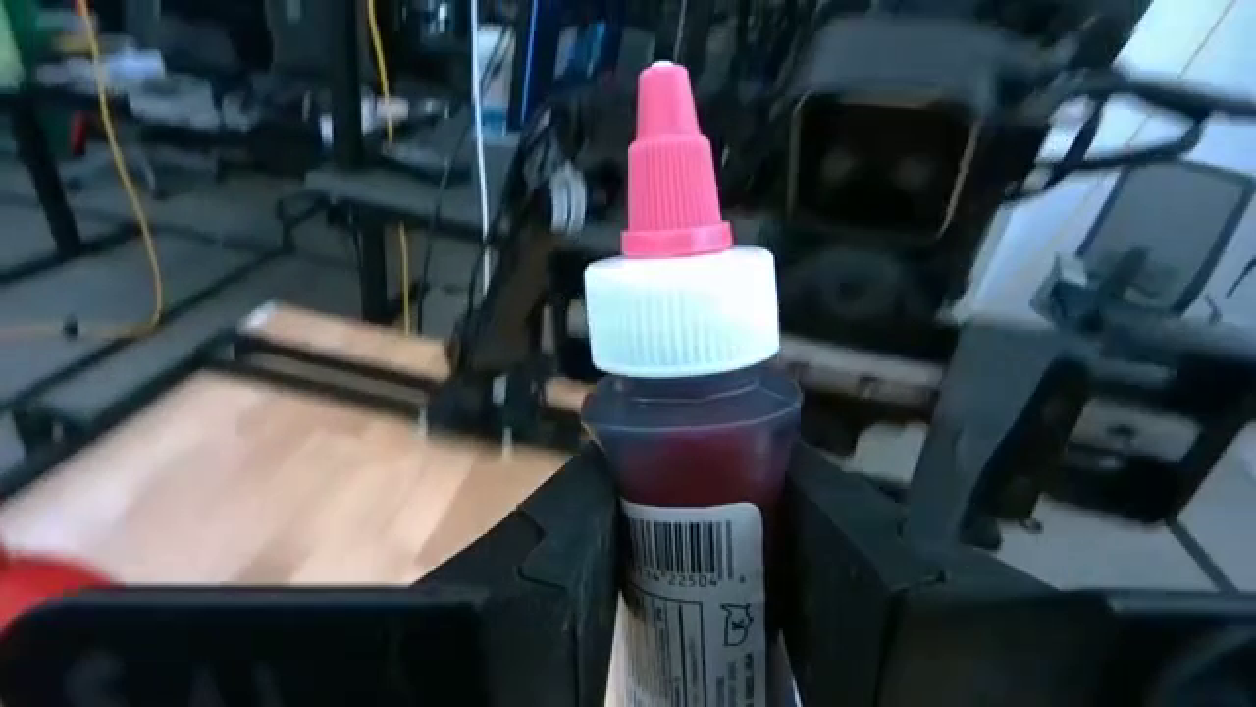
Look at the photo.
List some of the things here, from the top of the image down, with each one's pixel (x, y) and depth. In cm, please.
1. red object: [77, 136], 340.3 cm
2. red object: [674, 211], 8.4 cm
3. black office chair: [1162, 230], 268.0 cm
4. red object: [26, 582], 33.0 cm

